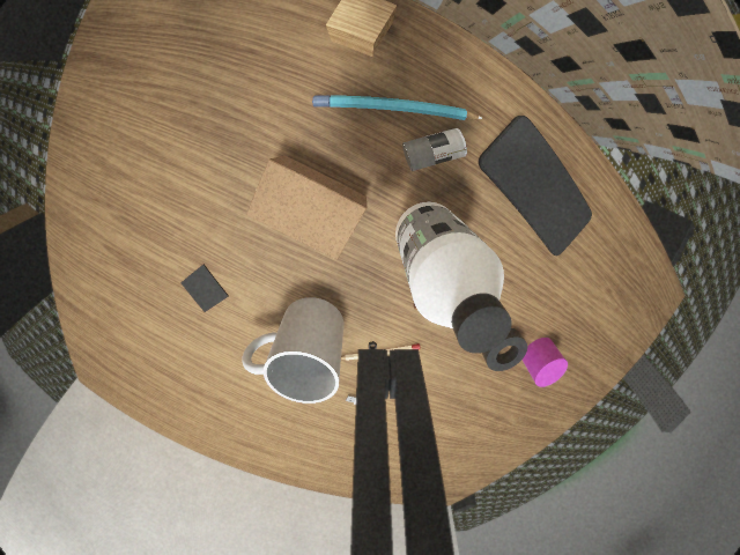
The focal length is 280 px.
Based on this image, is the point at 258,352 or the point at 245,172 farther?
the point at 258,352

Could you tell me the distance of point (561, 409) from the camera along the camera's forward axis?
1.429ft

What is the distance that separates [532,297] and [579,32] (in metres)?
0.56

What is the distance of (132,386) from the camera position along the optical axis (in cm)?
39.3

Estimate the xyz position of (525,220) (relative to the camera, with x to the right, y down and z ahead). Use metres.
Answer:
(0.163, -0.060, 0.264)

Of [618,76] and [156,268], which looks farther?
[618,76]

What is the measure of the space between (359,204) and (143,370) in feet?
1.54

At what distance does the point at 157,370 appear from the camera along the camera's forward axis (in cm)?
36.4

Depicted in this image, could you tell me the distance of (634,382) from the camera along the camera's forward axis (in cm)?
155.4

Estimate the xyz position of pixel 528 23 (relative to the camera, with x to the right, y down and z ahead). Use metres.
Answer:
(0.356, -0.568, 0.383)

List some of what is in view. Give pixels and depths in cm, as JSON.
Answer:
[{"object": "pencil", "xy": [392, 105], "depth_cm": 20.7}, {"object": "box", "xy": [306, 206], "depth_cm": 20.9}, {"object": "cube", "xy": [361, 23], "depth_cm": 15.0}, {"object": "bottle", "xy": [453, 276], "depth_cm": 15.2}, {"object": "battery", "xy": [435, 149], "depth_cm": 21.0}, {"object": "phone", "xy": [537, 184], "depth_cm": 23.8}]

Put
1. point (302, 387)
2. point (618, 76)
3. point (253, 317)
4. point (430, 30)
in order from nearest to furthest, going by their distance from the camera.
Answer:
point (430, 30), point (302, 387), point (253, 317), point (618, 76)

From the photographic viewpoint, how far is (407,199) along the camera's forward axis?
25.5 centimetres

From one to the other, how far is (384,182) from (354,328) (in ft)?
0.54

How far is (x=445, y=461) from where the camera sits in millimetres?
493

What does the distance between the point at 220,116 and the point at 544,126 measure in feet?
1.02

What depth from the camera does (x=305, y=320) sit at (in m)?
0.26

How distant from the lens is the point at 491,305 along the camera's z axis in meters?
0.13
